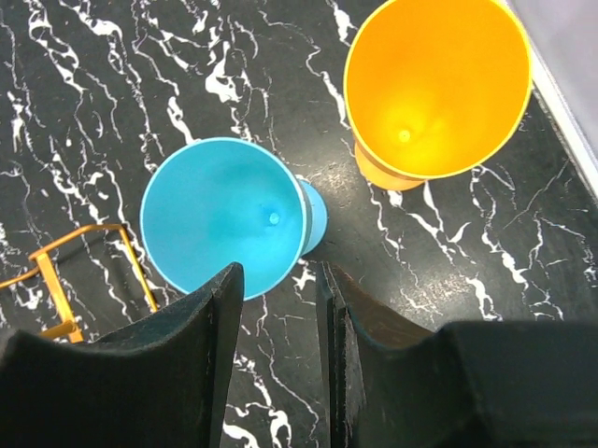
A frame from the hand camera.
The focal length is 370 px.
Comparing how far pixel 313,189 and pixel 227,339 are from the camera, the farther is pixel 313,189.
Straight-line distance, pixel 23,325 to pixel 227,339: 40 centimeters.
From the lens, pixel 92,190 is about 37 centimeters away.
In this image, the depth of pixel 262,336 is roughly 35 centimeters.
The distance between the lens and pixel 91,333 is 38 centimeters.
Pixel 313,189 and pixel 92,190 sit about 23 centimeters from each other.
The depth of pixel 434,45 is 20 centimeters.
